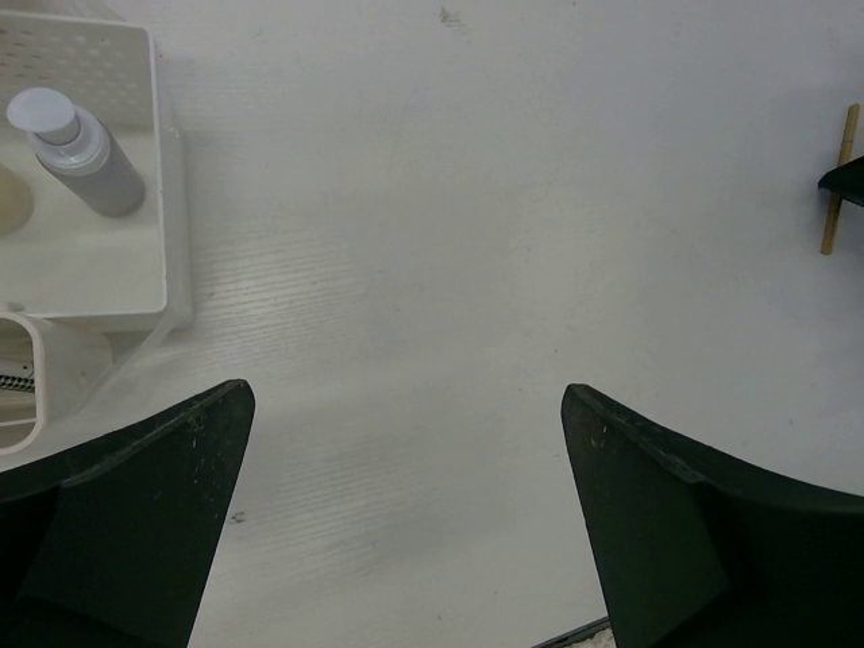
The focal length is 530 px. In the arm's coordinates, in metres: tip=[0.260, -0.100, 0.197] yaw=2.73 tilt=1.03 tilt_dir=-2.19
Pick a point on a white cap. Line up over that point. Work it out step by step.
White cap: pixel (43, 111)
Where the gripper would land: (319, 392)
Error right in the picture ≈ -0.118 m
Error up in the picture ≈ 0.100 m
Picture right, in the arm's axes = (cos(yaw), sin(yaw)) = (cos(2.73), sin(2.73)) = (-0.916, 0.400)
Picture up, in the arm's axes = (-sin(yaw), cos(yaw)) = (-0.400, -0.916)
Move = error right * picture right + error up * picture up = -0.118 * (-0.916, 0.400) + 0.100 * (-0.400, -0.916) = (0.068, -0.139) m
New position = tip + move = (0.260, -0.100) + (0.068, -0.139) = (0.328, -0.239) m
Length of the move = sqrt(0.068^2 + (-0.139)^2) = 0.155 m
Lined up to begin with (within 0.02 m)? 0.155 >= 0.02, so no
